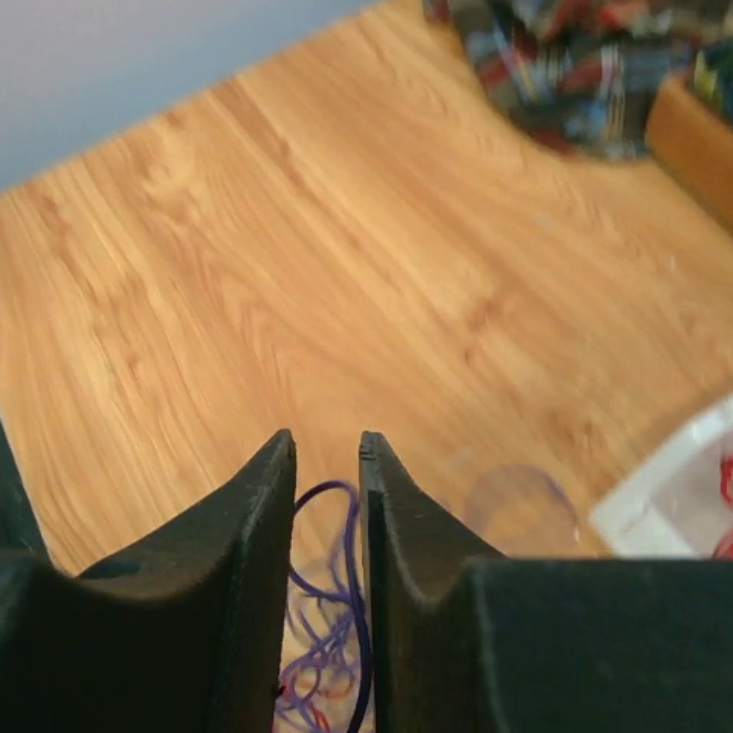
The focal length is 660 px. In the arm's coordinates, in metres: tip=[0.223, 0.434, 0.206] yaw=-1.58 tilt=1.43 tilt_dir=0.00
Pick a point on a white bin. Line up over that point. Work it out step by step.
White bin: pixel (665, 518)
Where the gripper would land: (396, 622)
Gap right in the image ≈ 0.128 m
Gap up in the image ≈ 0.037 m
Image right, in the arm's axes = (cos(yaw), sin(yaw)) = (cos(-1.58), sin(-1.58)) = (-0.009, -1.000)
Image up, in the arm's axes = (-sin(yaw), cos(yaw)) = (1.000, -0.009)
Move = gap right · image right + gap up · image up = 0.128 · (-0.009, -1.000) + 0.037 · (1.000, -0.009) = (0.036, -0.128) m
Target = tip + move = (0.223, 0.434) + (0.036, -0.128) = (0.259, 0.306) m
Length of the move = √(0.036² + (-0.128)²) = 0.133 m
Lined up to begin with (within 0.02 m)? 0.133 ≥ 0.02, so no
